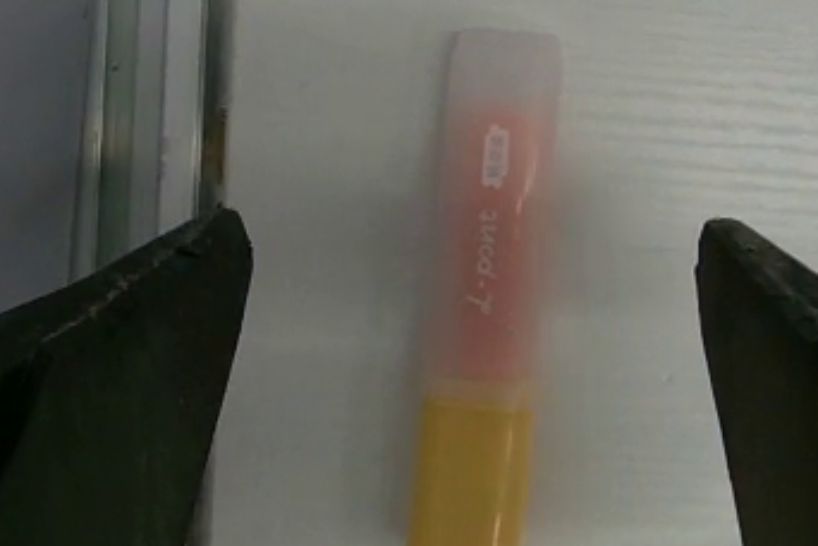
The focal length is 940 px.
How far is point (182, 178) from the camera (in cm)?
21.3
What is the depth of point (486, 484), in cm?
18.9
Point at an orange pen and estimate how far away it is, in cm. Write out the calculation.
Position in the image: (505, 75)
Endpoints: (434, 311), (537, 320)
Apparent size = √((537 − 434)² + (320 − 311)²) = 103 px
Actual size ≈ 2.2 cm
Depth = focal length × actual size / apparent size = 940 × 2.2 / 103 = 20.1 cm
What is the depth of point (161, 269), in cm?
11.7
